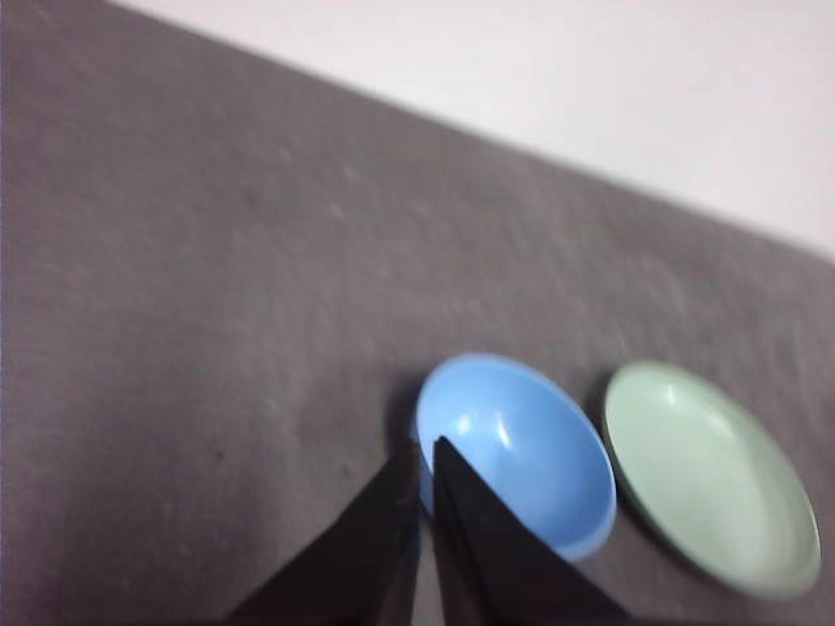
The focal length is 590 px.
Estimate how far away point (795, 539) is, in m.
0.470
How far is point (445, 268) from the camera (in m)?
0.544
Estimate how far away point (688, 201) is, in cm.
93.0
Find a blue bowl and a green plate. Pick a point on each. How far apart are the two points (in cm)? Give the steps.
Blue bowl: at (514, 424), depth ≈ 41.5 cm
Green plate: at (711, 481), depth ≈ 49.3 cm
Gap across the image ≈ 18.5 cm
Depth gap = 49.3 - 41.5 = 7.8 cm
Straight-line distance = √(gap across the image² + depth gap²) = √(18.5² + 7.8²) = 20.1 cm
